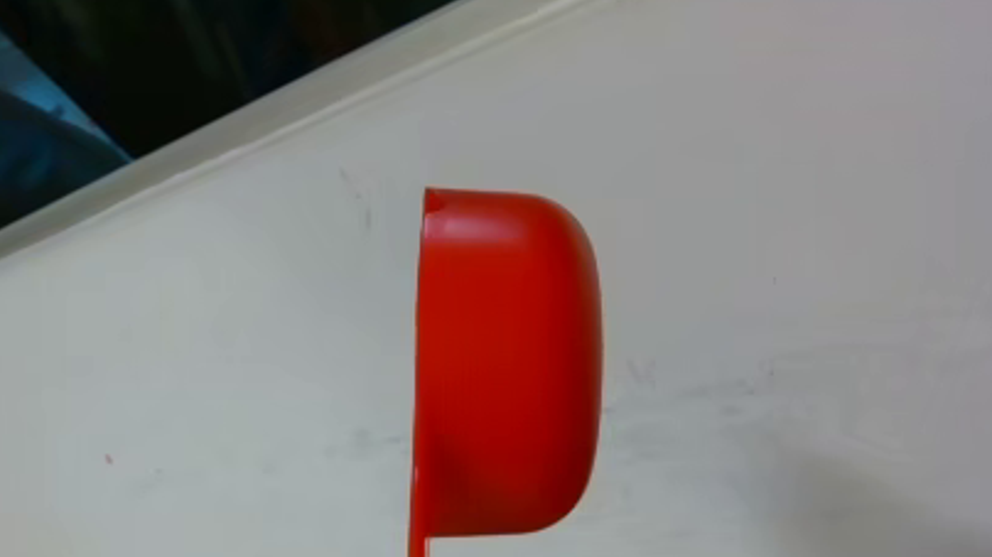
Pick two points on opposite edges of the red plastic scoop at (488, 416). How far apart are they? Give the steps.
Physical span: about 2.4 cm
Endpoints: (415, 414), (597, 420)
Apparent span = sqrt((597 - 415)^2 + (420 - 414)^2) = 182 px
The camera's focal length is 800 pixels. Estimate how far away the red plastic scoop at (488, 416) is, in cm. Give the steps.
Distance from the camera = focal length * physical span / apparent span = 800 * 2.4 / 182 = 10.5 cm
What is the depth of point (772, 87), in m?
0.355
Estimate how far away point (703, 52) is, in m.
0.360
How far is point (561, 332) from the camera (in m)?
0.101
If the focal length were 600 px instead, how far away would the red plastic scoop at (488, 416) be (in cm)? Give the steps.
Distance from the camera = focal length * physical span / apparent span = 600 * 2.4 / 182 = 7.9 cm
